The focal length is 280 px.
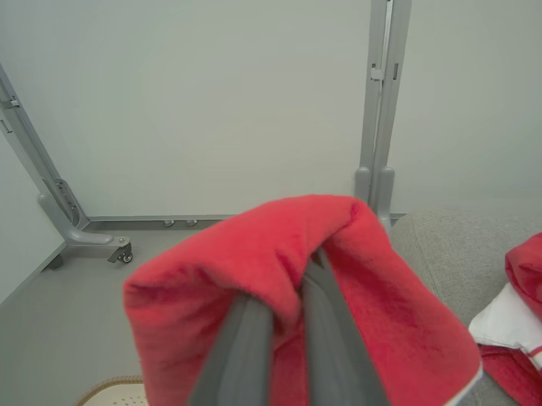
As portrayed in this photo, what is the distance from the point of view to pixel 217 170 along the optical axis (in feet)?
2.725

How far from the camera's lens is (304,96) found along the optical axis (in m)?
0.685

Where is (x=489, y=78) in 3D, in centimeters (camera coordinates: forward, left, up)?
(60.2, -49.9, 28.5)

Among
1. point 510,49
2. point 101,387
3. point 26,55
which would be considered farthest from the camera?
point 26,55

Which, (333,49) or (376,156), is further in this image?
(376,156)

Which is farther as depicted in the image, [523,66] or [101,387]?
[523,66]

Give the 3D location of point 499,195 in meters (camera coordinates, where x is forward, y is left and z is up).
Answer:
(0.756, -0.651, 0.020)

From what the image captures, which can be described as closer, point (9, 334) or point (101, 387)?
point (101, 387)

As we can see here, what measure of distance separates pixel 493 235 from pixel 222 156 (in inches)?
25.62

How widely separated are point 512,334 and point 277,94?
63.3 cm

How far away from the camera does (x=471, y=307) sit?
0.279 m

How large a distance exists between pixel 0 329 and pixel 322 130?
102.9 centimetres

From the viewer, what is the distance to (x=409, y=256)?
1.256 feet

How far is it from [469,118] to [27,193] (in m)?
1.178

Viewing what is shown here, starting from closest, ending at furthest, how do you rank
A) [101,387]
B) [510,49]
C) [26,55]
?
[101,387] → [510,49] → [26,55]

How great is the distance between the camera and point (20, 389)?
0.598m

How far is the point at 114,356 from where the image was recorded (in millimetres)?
643

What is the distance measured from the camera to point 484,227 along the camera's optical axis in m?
0.357

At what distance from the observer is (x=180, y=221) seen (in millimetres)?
1045

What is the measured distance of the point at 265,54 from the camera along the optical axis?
64.2cm

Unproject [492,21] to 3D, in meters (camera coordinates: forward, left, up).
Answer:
(0.543, -0.462, 0.381)

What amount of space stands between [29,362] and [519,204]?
105.4cm

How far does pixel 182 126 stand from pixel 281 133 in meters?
0.274
